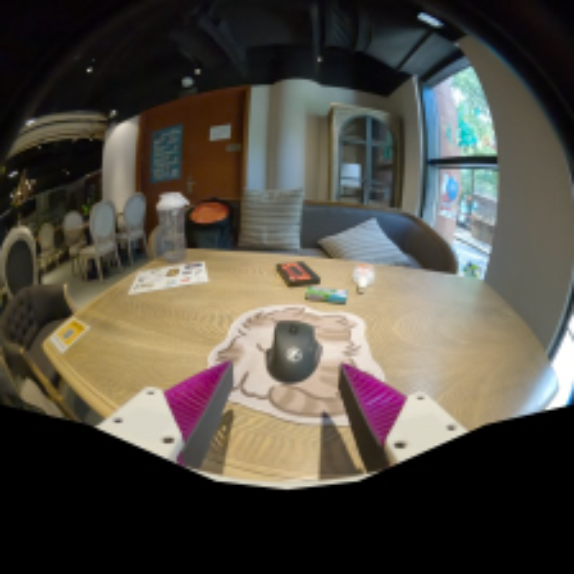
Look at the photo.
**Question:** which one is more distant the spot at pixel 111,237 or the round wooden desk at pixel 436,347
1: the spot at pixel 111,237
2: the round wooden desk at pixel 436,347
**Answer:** 1

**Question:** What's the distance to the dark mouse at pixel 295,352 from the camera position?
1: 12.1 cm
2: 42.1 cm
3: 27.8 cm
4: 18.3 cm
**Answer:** 3

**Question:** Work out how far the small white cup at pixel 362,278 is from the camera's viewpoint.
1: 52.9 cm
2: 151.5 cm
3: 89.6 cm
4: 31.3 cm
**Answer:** 1

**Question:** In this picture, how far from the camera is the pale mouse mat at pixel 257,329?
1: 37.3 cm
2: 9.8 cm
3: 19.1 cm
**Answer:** 1

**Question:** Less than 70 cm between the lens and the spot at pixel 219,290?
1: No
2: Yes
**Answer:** 2

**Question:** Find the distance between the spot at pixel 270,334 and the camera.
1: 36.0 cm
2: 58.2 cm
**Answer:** 1

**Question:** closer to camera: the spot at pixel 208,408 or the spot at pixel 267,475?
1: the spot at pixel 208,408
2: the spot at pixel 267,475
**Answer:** 1

